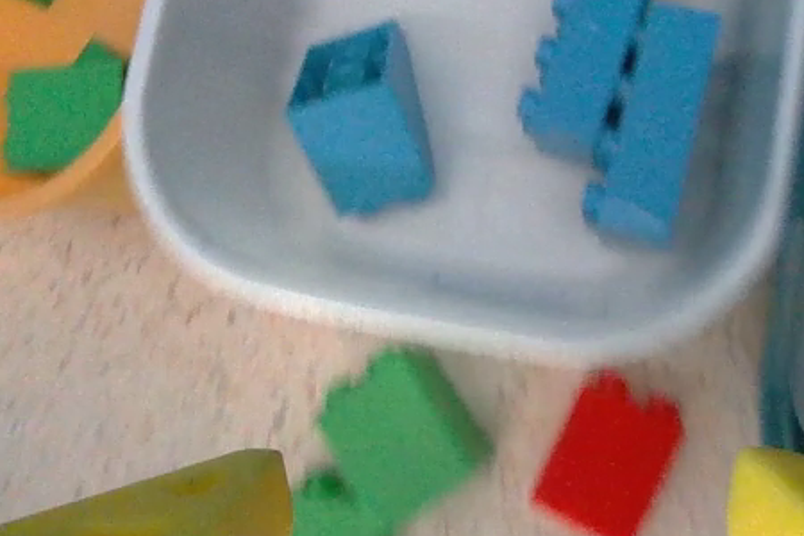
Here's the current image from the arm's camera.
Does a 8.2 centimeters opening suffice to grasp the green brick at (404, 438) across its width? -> yes
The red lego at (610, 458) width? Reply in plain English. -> About 3.0 centimeters.
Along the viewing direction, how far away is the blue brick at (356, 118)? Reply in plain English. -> 19.6 centimeters or so.
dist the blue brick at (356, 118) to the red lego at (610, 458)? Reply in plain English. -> Close to 11.8 centimeters.
